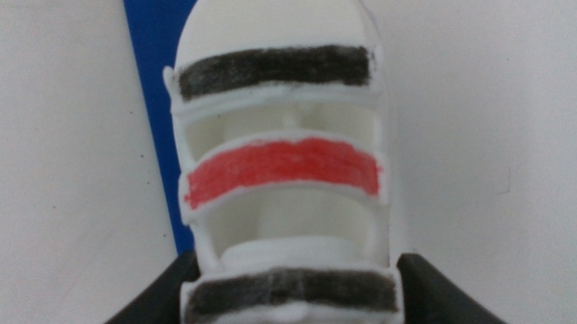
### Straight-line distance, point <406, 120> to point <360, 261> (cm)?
14.8 cm

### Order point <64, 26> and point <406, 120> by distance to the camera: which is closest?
Point <64, 26>

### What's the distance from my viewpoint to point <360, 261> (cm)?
9.0 cm

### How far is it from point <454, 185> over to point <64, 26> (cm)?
19.6 cm

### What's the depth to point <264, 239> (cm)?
9.1 cm

